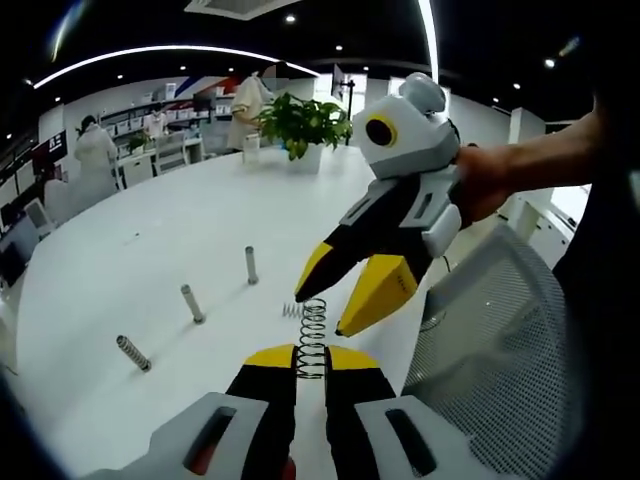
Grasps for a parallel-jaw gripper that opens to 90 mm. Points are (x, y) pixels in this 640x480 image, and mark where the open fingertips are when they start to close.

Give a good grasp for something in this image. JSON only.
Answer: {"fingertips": [[237, 266], [265, 267]]}

